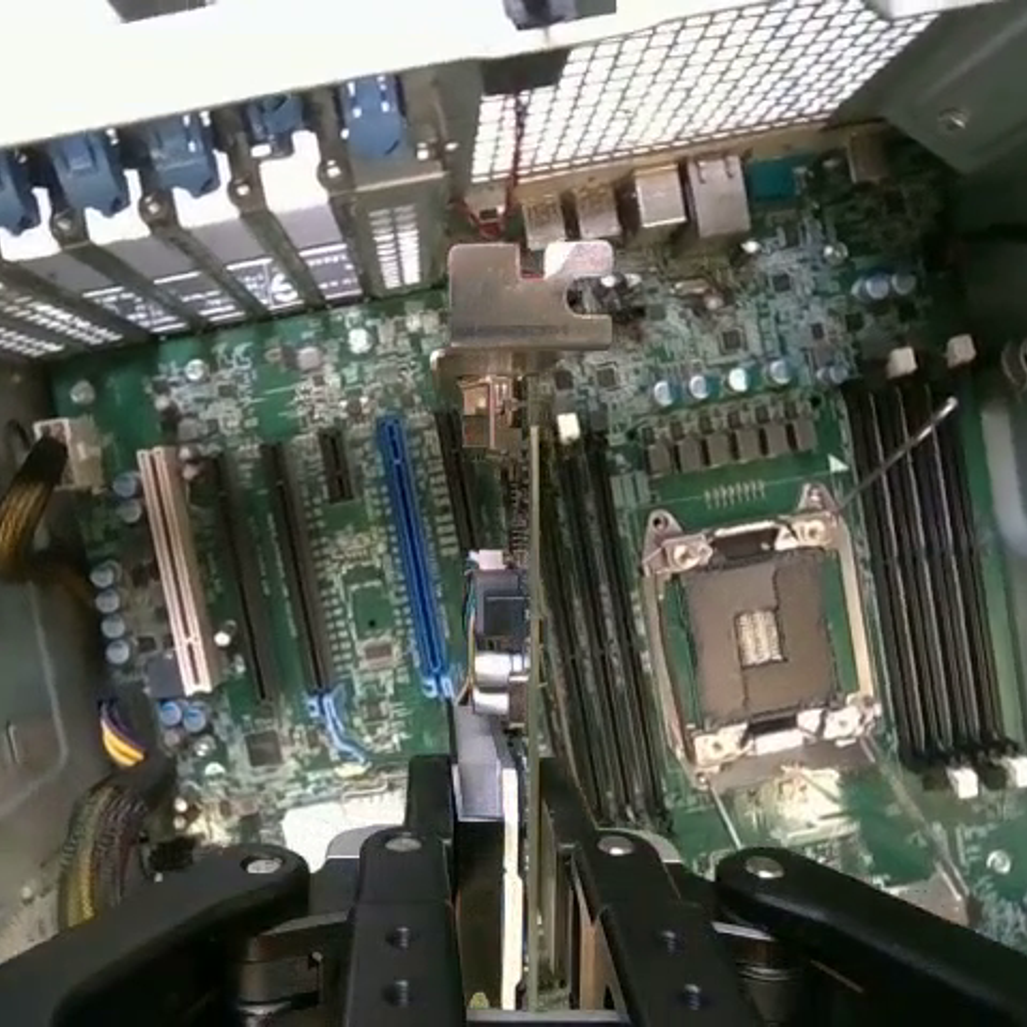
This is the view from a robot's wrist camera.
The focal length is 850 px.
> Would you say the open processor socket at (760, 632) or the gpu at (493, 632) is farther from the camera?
I'd go with the open processor socket.
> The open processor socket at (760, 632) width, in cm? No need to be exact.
Probably around 8 cm.
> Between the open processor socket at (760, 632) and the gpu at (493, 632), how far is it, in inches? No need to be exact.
Approximately 7 in.
